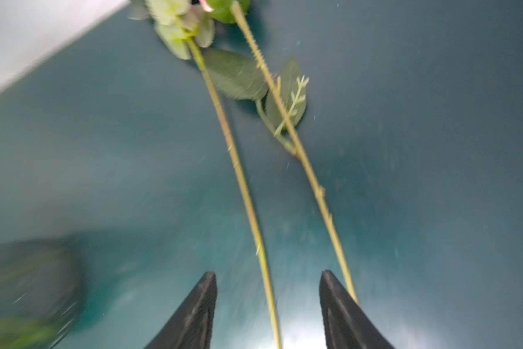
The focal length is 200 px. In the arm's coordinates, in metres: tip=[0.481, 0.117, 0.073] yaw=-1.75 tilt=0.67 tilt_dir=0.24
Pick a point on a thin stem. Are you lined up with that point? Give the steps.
Thin stem: at (237, 12)
Going straight down, the gripper lands at: (287, 253)
Offset right in the picture ≈ -0.034 m
Offset up in the picture ≈ 0.175 m
Picture right, in the arm's axes = (cos(yaw), sin(yaw)) = (cos(-1.75), sin(-1.75)) = (-0.178, -0.984)
Picture up, in the arm's axes = (-sin(yaw), cos(yaw)) = (0.984, -0.178)
Move = offset right × picture right + offset up × picture up = -0.034 × (-0.178, -0.984) + 0.175 × (0.984, -0.178) = (0.178, 0.002) m
Target = tip + move = (0.481, 0.117) + (0.178, 0.002) = (0.659, 0.119) m
Length of the move = √(0.178² + 0.002²) = 0.178 m
Lined up (within 0.02 m)? 0.178 ≥ 0.02, so no
